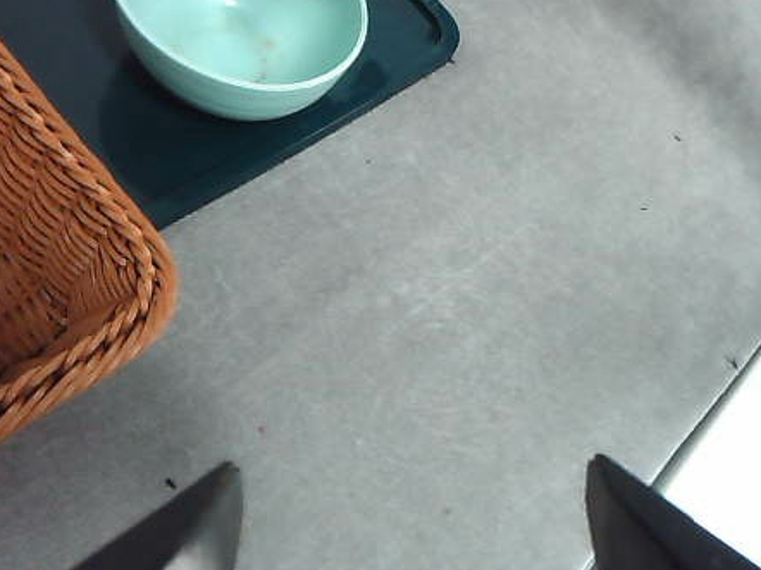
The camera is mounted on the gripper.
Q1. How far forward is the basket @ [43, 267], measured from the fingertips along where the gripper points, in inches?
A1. Roughly 7.9 in ahead of the tips.

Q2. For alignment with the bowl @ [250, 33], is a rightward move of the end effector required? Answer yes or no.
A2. no

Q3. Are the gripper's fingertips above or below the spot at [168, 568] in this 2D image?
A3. The gripper's fingertips appear above the spot at [168, 568] in the 2D image.

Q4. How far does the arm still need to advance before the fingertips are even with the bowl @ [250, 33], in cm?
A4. 34.8 cm in the pointing direction.

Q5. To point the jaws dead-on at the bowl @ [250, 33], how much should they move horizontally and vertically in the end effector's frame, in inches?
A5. To center the bowl @ [250, 33] on the tool axis, the gripper moves 3.7 in to the left and 2.1 in up.

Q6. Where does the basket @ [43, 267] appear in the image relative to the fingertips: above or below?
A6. In the image, the basket @ [43, 267] is above the fingertips.

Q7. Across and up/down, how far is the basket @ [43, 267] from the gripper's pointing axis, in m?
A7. The gripper should go 0.154 m to the left and 0.032 m down.

